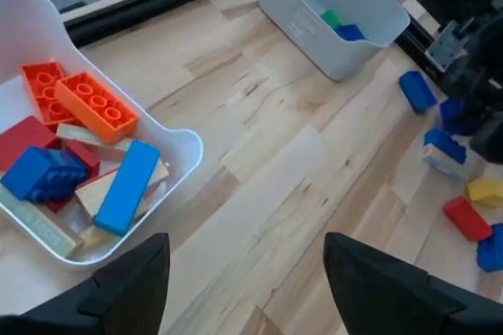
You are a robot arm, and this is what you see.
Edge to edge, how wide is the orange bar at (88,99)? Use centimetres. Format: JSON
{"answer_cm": 3.7}
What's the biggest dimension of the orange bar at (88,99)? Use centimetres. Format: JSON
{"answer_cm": 7.1}
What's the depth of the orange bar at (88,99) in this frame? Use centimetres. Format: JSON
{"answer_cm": 29.0}
